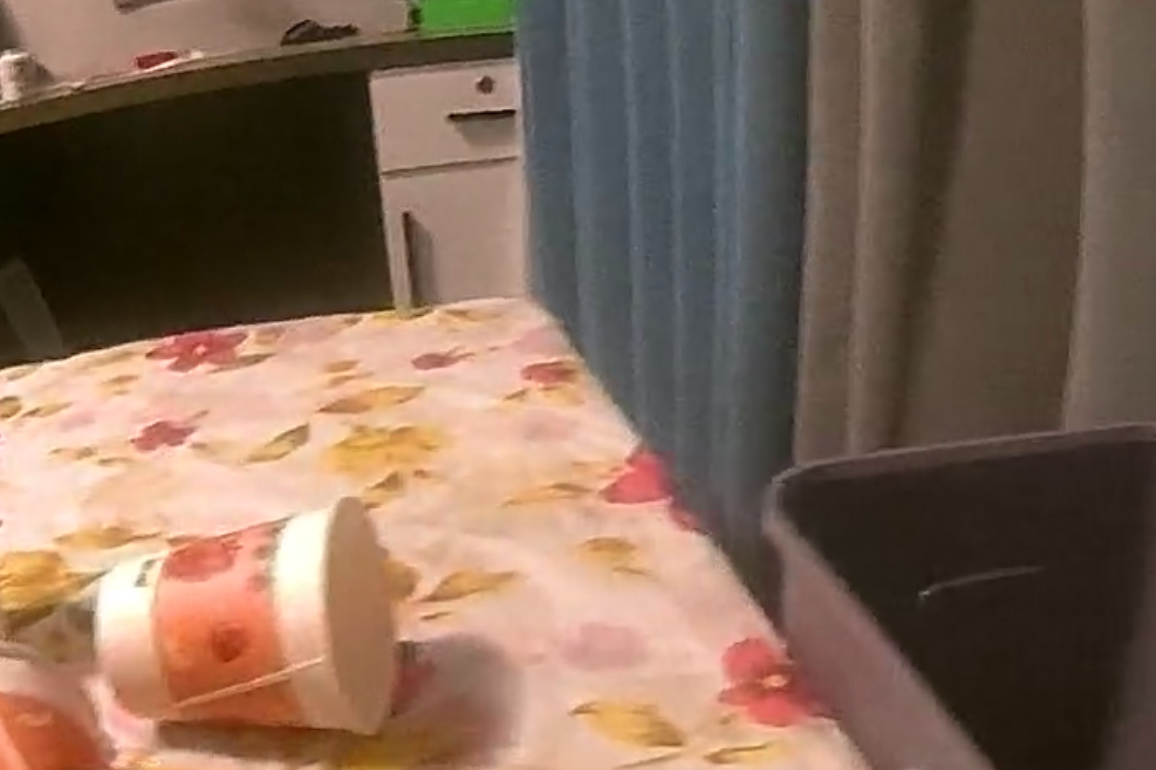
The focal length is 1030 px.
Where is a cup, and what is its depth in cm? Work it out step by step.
Location: (272, 626)
Edges: (245, 529), (245, 722)
Span in pixels = 722 − 529 = 193 px
Physical span ≈ 5.8 cm
Depth = focal length × physical span / span in pixels = 1030 × 5.8 / 193 = 31.0 cm
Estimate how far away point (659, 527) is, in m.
0.417
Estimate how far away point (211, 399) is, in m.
0.577
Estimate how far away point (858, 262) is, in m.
0.508
